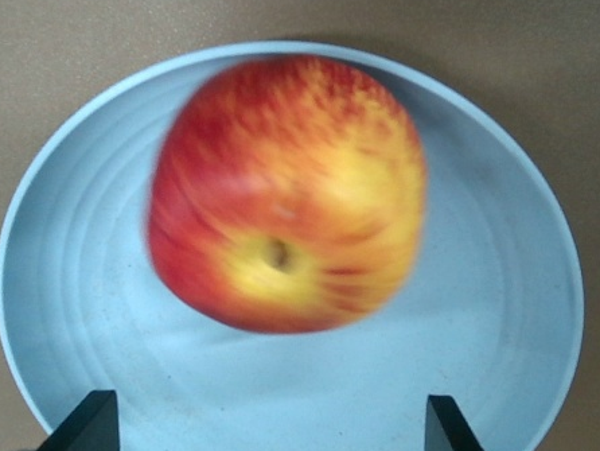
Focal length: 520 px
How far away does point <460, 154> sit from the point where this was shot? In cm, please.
about 16.2 cm

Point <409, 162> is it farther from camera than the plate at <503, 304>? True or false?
false

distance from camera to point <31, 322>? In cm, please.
about 18.7 cm

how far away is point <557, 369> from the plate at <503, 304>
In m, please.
about 0.027 m

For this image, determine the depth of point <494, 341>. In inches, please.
about 7.4 in

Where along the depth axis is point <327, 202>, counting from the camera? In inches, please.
about 4.4 in

